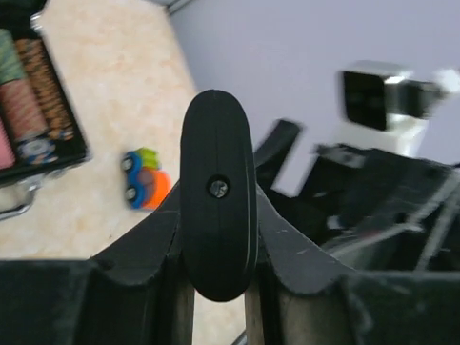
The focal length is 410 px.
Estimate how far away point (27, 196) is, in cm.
48.1
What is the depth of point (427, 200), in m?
0.21
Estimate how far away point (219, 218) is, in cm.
7.8
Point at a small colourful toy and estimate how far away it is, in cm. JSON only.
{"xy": [148, 179], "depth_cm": 63.2}
